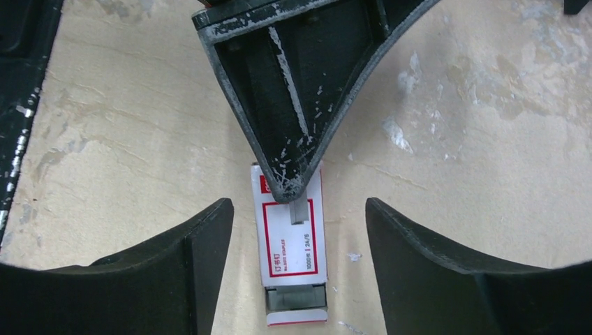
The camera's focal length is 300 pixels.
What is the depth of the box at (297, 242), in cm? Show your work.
Physical size ≈ 3.4 cm
Edges: (258, 245), (324, 240)
Apparent size = sqrt((324 - 258)^2 + (245 - 240)^2) = 66 px
Depth = focal length * physical size / apparent size = 300 * 3.4 / 66 = 15.5 cm
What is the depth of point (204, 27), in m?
0.095
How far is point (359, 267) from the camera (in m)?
0.188
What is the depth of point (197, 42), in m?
0.219
